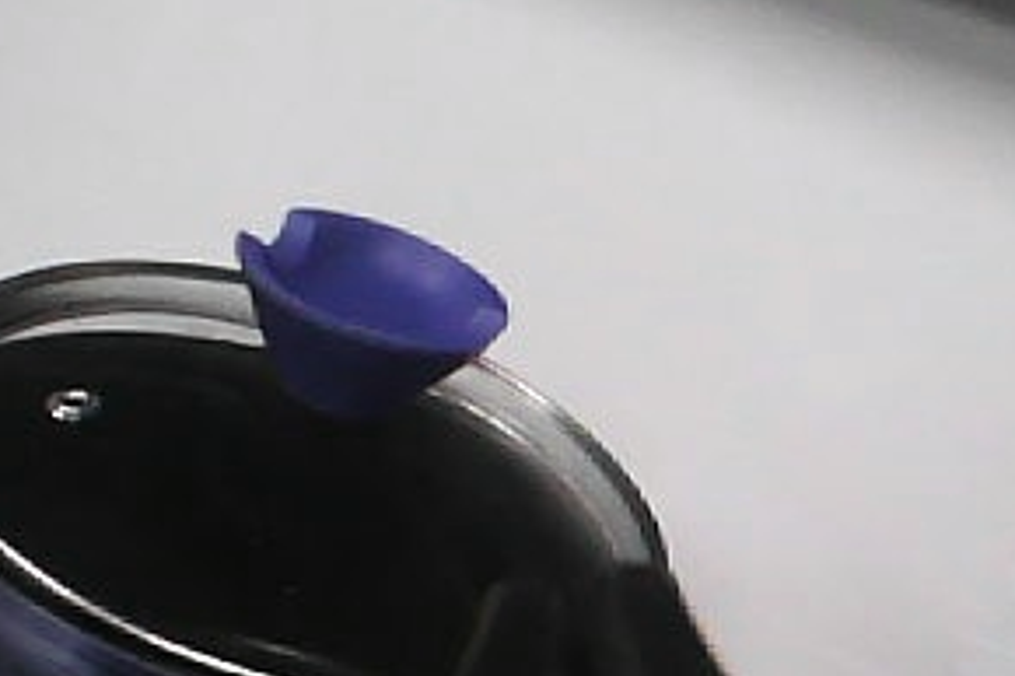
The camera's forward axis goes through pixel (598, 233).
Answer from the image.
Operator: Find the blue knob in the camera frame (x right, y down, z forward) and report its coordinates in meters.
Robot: (-0.052, 0.018, 0.391)
